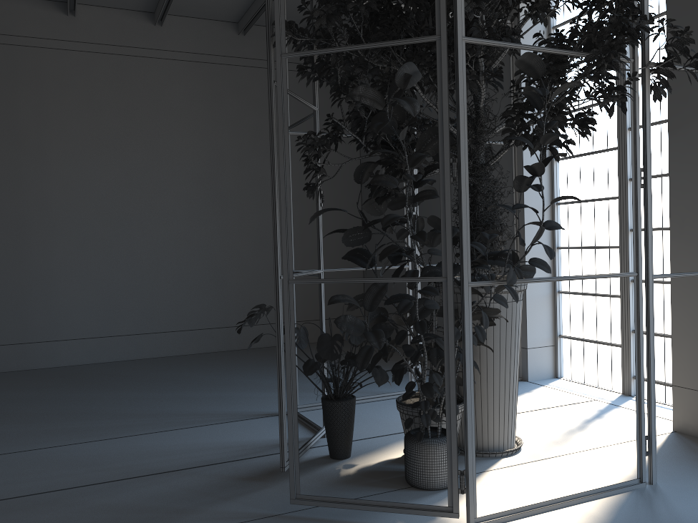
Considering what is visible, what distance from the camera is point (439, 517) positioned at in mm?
3070

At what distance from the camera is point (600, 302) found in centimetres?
563

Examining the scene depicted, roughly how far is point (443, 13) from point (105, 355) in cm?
637

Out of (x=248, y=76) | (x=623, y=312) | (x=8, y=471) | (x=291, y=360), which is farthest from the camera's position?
(x=248, y=76)

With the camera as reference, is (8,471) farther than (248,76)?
No

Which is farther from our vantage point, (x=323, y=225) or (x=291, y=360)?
(x=323, y=225)

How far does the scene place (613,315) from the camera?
550 centimetres

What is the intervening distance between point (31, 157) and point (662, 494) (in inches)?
281

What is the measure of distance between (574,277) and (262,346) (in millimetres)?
5960

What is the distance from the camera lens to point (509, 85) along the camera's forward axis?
6091 millimetres

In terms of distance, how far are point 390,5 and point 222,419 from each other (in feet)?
10.7

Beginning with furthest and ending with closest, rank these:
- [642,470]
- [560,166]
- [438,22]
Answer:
1. [560,166]
2. [642,470]
3. [438,22]

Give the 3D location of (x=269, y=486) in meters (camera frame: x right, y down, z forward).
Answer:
(-0.44, 1.26, 3.54)

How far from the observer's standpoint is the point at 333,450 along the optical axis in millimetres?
3948

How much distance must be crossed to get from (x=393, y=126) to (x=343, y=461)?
6.96ft

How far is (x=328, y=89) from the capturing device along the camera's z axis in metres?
8.94

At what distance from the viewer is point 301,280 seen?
3.09m

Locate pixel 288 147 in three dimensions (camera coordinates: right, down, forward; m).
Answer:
(-0.30, -0.56, 3.09)

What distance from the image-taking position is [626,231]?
17.4 feet

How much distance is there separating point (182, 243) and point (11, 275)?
6.49ft

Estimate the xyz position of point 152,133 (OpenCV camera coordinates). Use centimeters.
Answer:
(-247, -160, 795)

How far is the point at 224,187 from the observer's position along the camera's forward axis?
8332mm

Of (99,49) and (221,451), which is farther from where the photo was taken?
(99,49)
